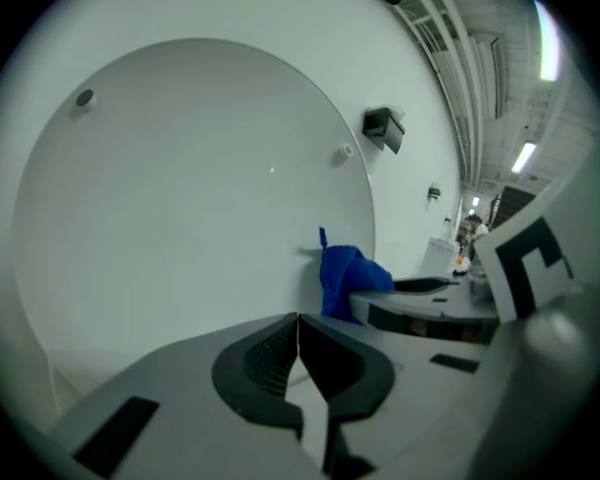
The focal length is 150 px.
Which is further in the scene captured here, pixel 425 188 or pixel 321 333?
pixel 425 188

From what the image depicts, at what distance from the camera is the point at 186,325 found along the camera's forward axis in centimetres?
10.9

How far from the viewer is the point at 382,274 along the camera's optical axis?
0.131 metres

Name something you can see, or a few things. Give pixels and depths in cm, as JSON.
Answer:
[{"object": "blue cloth", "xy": [348, 278], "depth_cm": 13.9}]

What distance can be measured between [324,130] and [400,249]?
1.197 metres

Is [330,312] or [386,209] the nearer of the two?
[330,312]

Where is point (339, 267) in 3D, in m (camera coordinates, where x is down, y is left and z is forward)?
(0.027, -0.038, 0.141)

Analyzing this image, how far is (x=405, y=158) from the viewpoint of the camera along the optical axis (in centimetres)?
72.2

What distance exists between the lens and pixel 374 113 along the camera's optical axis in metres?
0.440

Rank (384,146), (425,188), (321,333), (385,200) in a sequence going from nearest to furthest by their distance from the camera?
(321,333)
(384,146)
(385,200)
(425,188)

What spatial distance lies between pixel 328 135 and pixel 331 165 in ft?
0.114

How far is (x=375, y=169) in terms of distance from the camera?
1.989 feet

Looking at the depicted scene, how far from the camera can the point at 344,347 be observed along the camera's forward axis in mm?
60

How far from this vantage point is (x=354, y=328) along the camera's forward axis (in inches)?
3.12

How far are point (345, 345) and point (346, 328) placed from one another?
0.064ft

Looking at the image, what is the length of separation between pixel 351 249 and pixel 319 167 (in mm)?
97

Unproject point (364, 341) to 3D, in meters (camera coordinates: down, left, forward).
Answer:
(0.050, -0.032, 0.062)

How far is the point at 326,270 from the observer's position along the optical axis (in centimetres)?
14.8
